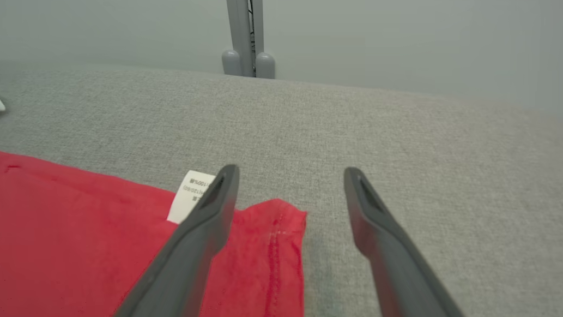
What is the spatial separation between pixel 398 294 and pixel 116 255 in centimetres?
13.5

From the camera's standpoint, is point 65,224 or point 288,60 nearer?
point 65,224

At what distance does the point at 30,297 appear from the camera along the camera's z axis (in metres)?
0.124

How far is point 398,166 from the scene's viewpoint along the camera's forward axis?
0.190 m

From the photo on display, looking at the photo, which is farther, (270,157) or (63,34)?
(63,34)

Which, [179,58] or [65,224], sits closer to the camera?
[65,224]

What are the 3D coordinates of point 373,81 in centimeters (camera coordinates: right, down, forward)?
(18.8, -15.9, 53.9)

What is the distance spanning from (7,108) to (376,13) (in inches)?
19.49

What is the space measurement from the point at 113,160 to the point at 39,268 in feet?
0.250

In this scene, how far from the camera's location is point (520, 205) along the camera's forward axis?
0.170 meters

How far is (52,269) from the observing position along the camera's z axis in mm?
131

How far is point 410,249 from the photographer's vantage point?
0.069m

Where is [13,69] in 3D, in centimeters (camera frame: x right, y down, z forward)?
(-28.7, -9.6, 28.2)

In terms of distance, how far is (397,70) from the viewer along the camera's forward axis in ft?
1.678

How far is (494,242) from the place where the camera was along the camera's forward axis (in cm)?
15.2

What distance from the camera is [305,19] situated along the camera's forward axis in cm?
47.2

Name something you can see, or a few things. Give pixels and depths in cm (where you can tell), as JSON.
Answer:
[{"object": "hem", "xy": [267, 228], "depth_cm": 13.4}, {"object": "white tag", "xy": [192, 195]}]

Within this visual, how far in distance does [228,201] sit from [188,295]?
0.032 meters
